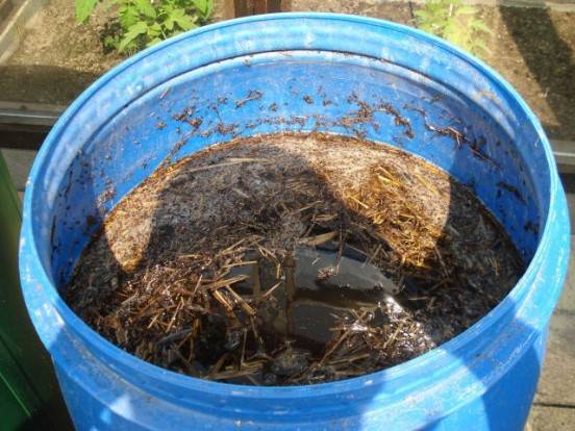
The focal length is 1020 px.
the blue plastic lip of barrel vs the surface at 116,184, which is further away The surface at 116,184.
the depth at the surface at 383,257? 1.43 m.
Need depth of the surface at 193,319 from the camera. 1.36 m.
Estimate depth: the surface at 463,166. 1.43 m.
Please estimate how far the blue plastic lip of barrel at 313,388 lies from the surface at 463,166. 0.54 m.
